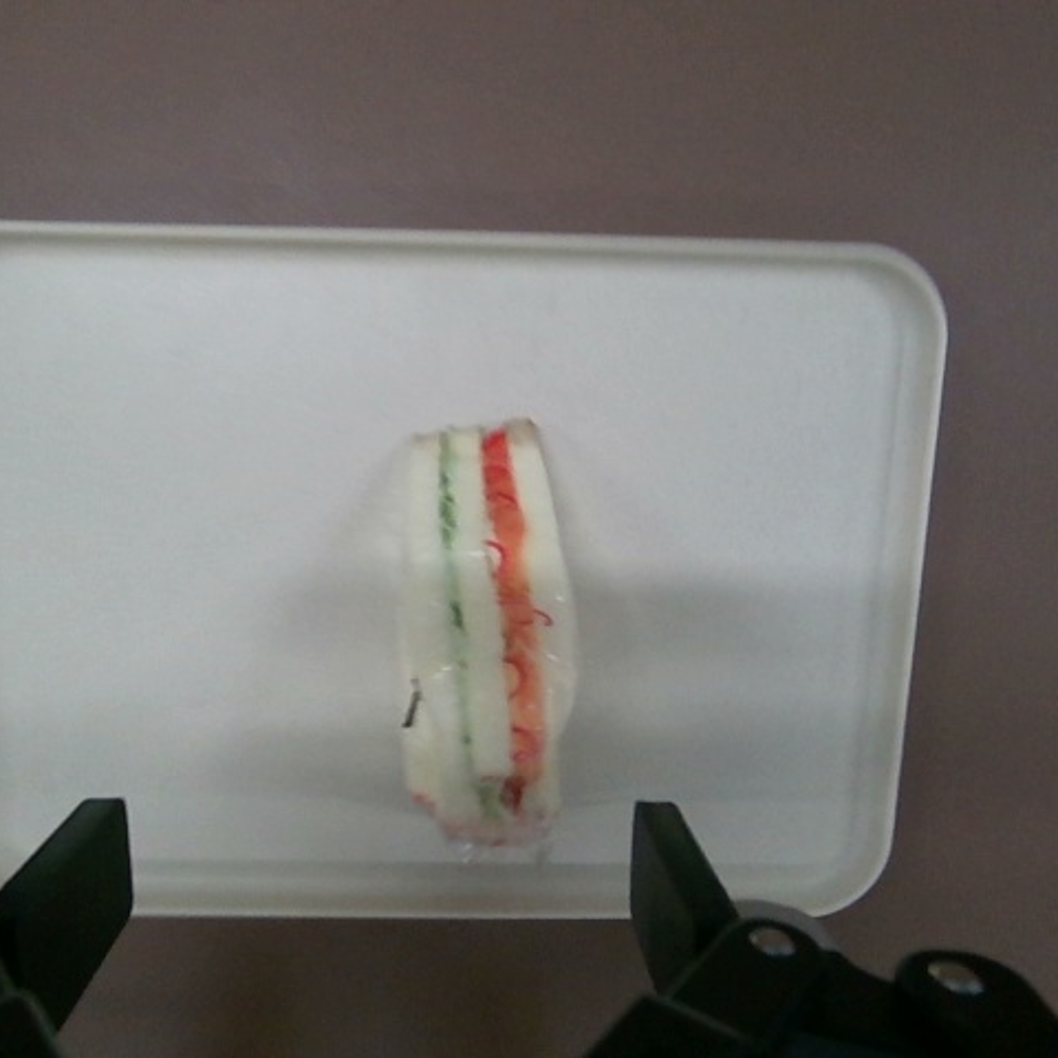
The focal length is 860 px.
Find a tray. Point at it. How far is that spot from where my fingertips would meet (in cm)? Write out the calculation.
Where the fingertips would meet: at (387, 814), depth ≈ 16.3 cm
Tray: at (137, 552), depth ≈ 33.0 cm
Forward = object depth - fingertip depth = 33.0 - 16.3 = 16.7 cm
Right of the fingertips ≈ -10.9 cm
Down from the fingertips ≈ -4.8 cm
Distance = sqrt(forward^2 + right^2 + down^2) = sqrt(16.7^2 + (-10.9)^2 + (-4.8)^2) = 20.5 cm
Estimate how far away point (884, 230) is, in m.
0.322
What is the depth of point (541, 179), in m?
0.317
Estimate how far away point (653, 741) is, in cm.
34.8
